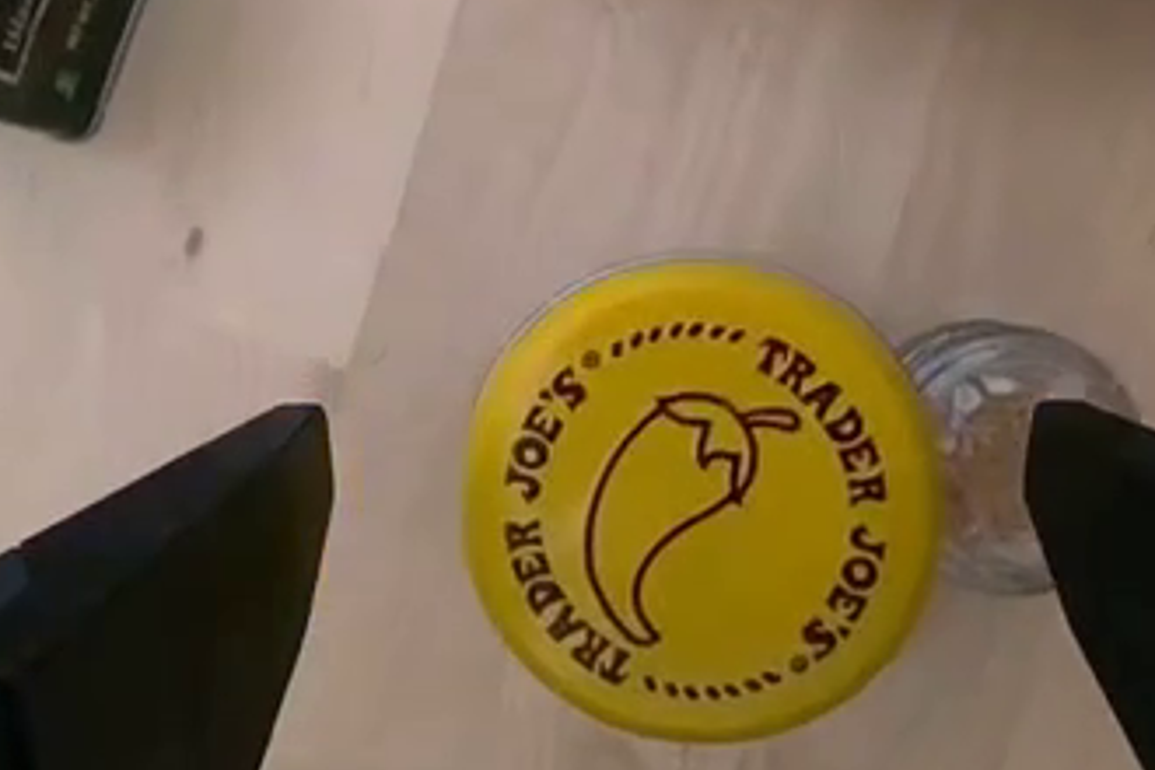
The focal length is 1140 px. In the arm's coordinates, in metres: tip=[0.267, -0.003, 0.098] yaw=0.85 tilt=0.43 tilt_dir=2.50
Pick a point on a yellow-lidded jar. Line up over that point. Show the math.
Yellow-lidded jar: pixel (701, 491)
Where the gripper would land: (667, 467)
Offset right in the image ≈ 0.003 m
Offset up in the image ≈ -0.002 m
Image right, in the arm's axes = (cos(yaw), sin(yaw)) = (cos(0.85), sin(0.85)) = (0.660, 0.751)
Image up, in the arm's axes = (-sin(yaw), cos(yaw)) = (-0.751, 0.660)
Move = offset right × image right + offset up × image up = 0.003 × (0.660, 0.751) + (-0.002) × (-0.751, 0.660) = (0.003, 0.001) m
Goal = tip + move = (0.267, -0.003) + (0.003, 0.001) = (0.270, -0.002) m
Distance to move = √(0.003² + 0.001²) = 0.003 m
Lined up already (within 0.02 m)? 0.003 < 0.02, so yes
